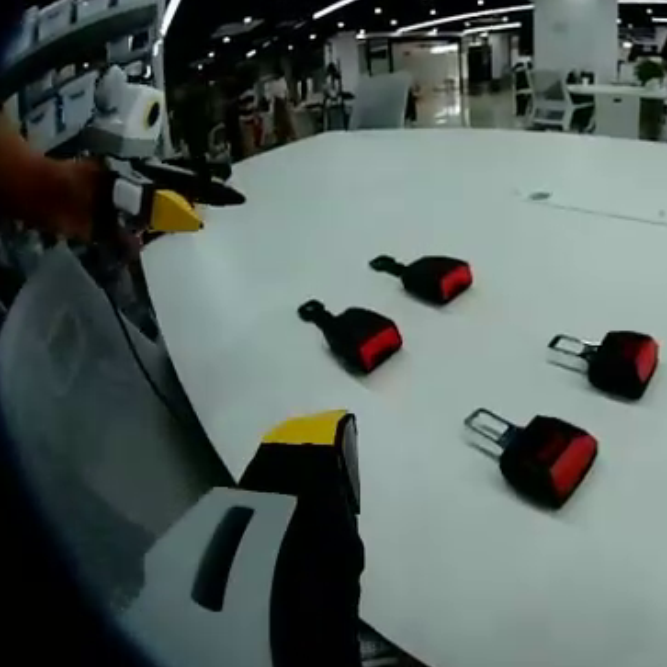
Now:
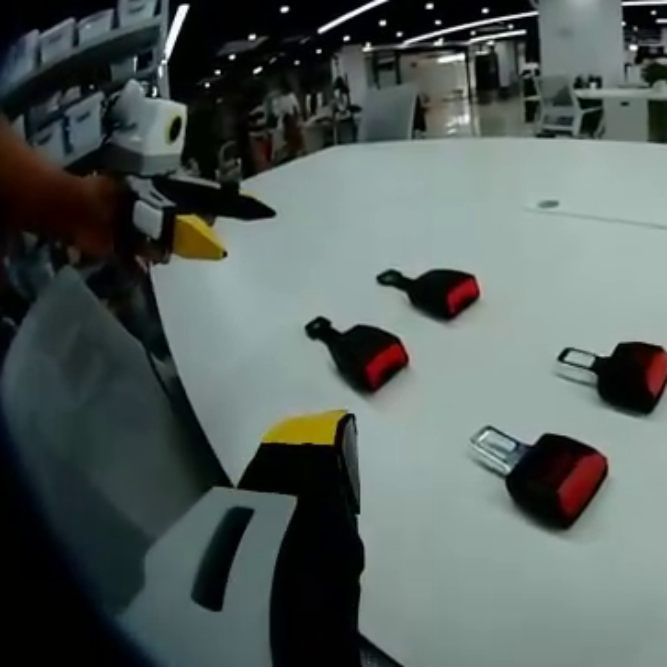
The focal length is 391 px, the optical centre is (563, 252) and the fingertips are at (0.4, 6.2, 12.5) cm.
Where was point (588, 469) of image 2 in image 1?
[579, 451]
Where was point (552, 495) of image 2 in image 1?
[545, 475]
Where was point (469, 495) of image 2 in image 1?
[463, 476]
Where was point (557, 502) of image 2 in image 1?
[550, 482]
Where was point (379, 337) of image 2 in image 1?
[373, 320]
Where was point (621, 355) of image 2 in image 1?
[611, 343]
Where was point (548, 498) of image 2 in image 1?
[541, 478]
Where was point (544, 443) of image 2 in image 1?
[536, 425]
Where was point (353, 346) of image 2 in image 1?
[347, 328]
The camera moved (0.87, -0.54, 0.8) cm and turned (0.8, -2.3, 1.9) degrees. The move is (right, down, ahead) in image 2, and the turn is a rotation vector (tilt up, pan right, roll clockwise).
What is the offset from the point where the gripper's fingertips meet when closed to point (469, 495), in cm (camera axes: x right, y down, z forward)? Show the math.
Same point in image 1: (463, 476)
Lens distortion: too large to triangulate
Estimated depth ≈ 21.1 cm
Right of the camera ≈ -6.1 cm
Down from the camera ≈ 15.6 cm
Offset = (right, down, depth) - fingertips = (-6.1, 15.6, 21.1) - (0.4, 6.2, 12.5) = (-6.5, 9.4, 8.6) cm
Would closing now pinch that exact spot? no
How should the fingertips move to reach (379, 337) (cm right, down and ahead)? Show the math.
Same point in image 1: (373, 320)
Lens distortion: large, but it mostly cancels out here
Corrected for the turn = (373, 320) rotated by (-0.8, 2.3, -1.9) degrees = (394, 330)
Shift in x = 394 - 379 = 15 px
Pixels from centre = 394 - 563 = -169 px
Depth = (focal length · move right - pixels from centre · move ahead) / shift = (391 · 0.87 - (-169) · 0.8) / 15 = (340.17 - (-135.2)) / 15 = 475.37 / 15 = 31.7 cm
Right of the camera ≈ -16.5 cm
Down from the camera ≈ 7.6 cm
Offset = (right, down, depth) - fingertips = (-16.5, 7.6, 31.7) - (0.4, 6.2, 12.5) = (-16.9, 1.4, 19.2) cm
Would closing now pinch that exact spot? no
